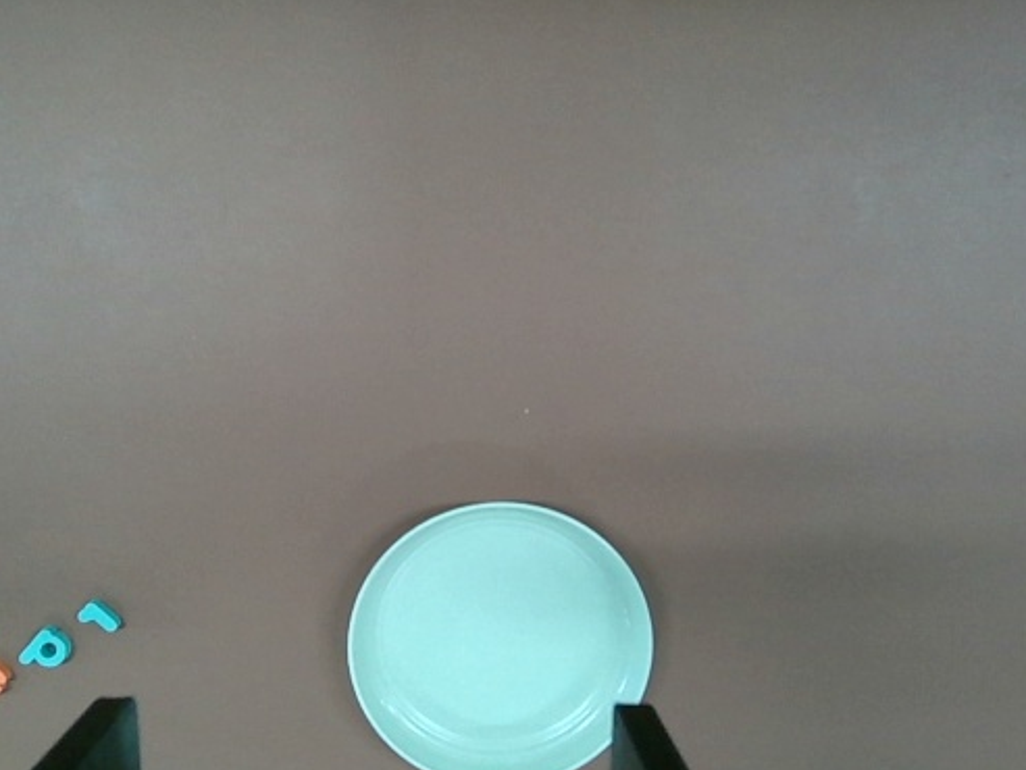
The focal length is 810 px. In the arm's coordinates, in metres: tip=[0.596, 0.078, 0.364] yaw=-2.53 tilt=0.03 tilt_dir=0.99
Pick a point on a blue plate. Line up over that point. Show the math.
Blue plate: pixel (502, 623)
Going straight down, the gripper lands at: (427, 448)
Offset right in the image ≈ 0.049 m
Offset up in the image ≈ -0.120 m
Image right, in the arm's axes = (cos(yaw), sin(yaw)) = (cos(-2.53), sin(-2.53)) = (-0.819, -0.574)
Image up, in the arm's axes = (-sin(yaw), cos(yaw)) = (0.574, -0.819)
Move = offset right × image right + offset up × image up = 0.049 × (-0.819, -0.574) + (-0.120) × (0.574, -0.819) = (-0.109, 0.070) m
Target = tip + move = (0.596, 0.078) + (-0.109, 0.070) = (0.487, 0.148) m
Distance to move = √((-0.109)² + 0.070²) = 0.130 m
Lined up before the move (within 0.02 m)? 0.130 ≥ 0.02, so no
